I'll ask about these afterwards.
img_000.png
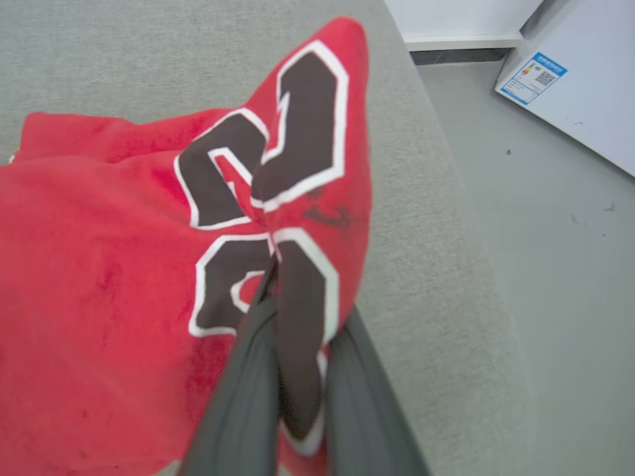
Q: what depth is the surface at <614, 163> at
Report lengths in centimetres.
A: 78.2
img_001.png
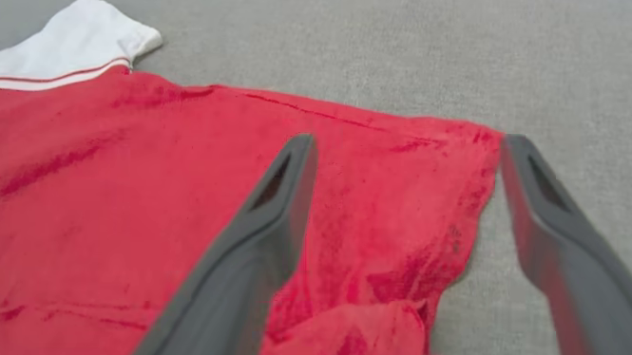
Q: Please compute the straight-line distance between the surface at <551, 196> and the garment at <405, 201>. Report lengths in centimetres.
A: 17.2
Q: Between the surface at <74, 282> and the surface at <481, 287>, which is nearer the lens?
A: surface at <481, 287>
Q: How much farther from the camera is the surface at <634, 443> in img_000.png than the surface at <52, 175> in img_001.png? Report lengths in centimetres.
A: 23.6
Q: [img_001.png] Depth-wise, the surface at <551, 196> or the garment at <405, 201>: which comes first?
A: surface at <551, 196>
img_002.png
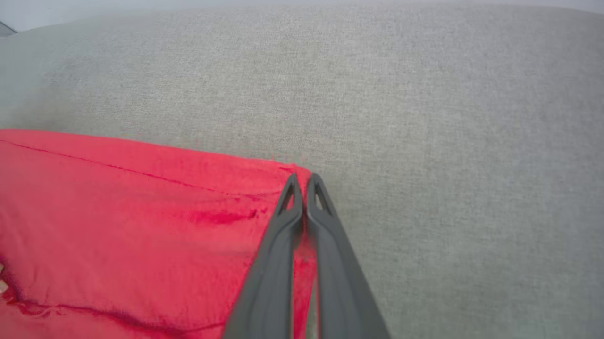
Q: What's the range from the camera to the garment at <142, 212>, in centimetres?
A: 19.4
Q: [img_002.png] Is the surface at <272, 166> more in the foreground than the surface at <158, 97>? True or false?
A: True.
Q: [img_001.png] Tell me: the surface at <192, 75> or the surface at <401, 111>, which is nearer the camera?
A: surface at <401, 111>
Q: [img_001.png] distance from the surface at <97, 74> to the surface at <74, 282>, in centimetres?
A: 17.2
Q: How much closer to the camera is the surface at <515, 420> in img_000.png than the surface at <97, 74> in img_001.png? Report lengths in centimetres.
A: 19.8
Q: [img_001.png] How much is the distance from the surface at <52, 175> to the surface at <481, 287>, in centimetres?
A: 27.1
